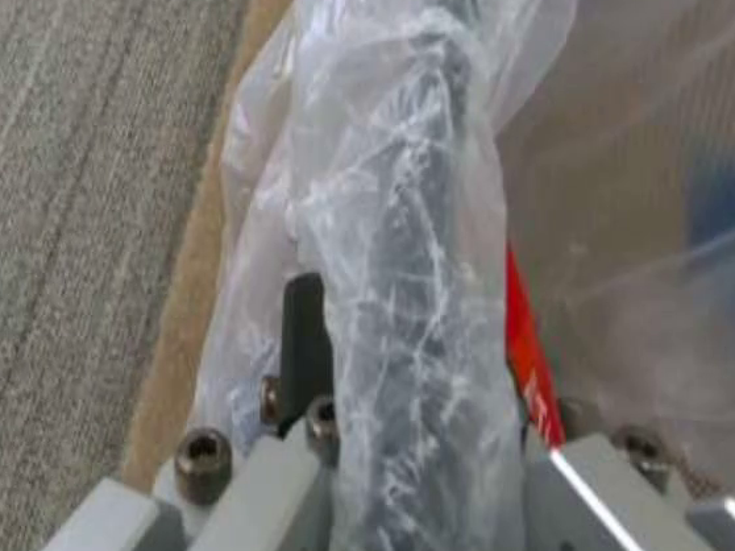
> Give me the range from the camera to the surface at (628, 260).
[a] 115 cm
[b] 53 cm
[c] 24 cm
[c]
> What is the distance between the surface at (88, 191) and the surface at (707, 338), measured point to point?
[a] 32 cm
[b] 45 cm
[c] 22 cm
[b]
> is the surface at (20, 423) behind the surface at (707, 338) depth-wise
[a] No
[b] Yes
[b]
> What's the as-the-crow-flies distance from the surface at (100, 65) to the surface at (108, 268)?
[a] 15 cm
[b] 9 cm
[a]
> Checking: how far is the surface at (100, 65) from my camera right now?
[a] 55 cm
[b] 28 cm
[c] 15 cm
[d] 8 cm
[a]
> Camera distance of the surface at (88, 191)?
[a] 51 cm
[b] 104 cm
[a]
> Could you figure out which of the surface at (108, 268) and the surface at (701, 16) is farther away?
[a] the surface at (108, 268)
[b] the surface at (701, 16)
[a]
